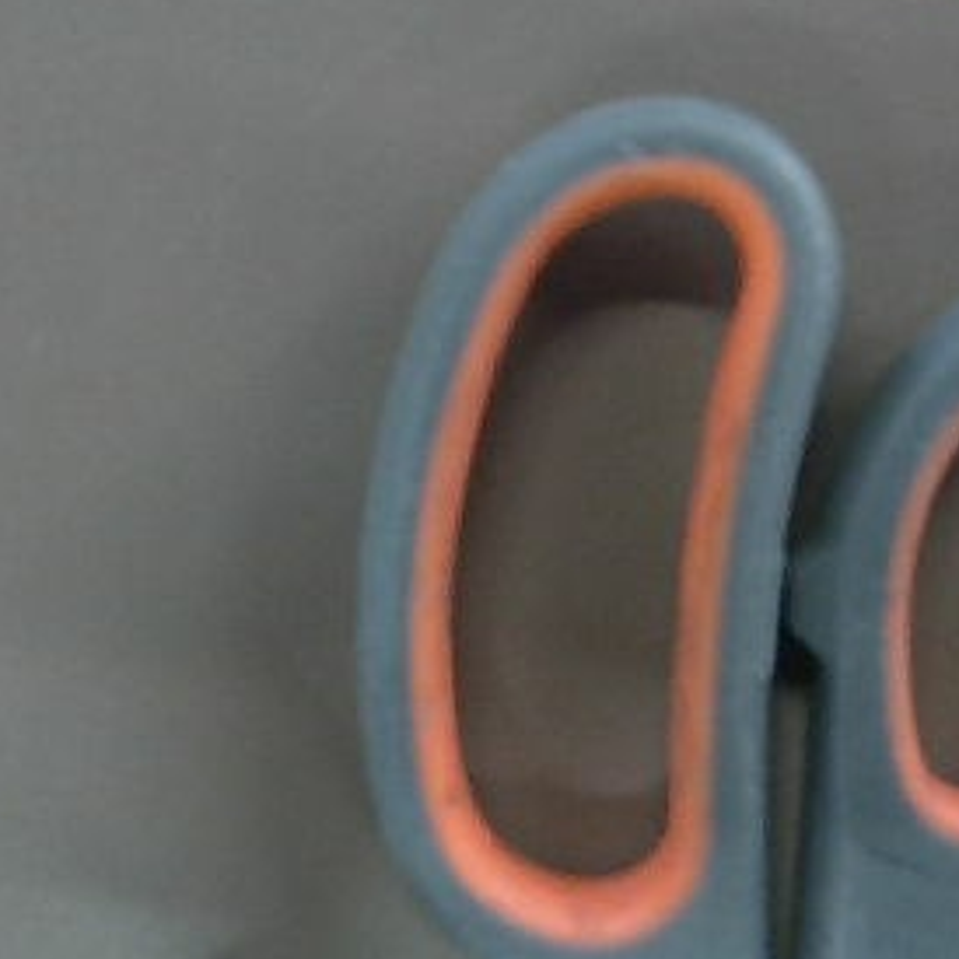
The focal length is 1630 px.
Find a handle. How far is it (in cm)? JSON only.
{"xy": [645, 957], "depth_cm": 13.9}
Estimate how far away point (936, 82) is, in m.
0.14
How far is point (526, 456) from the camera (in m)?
0.14
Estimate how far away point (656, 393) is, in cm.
14.3
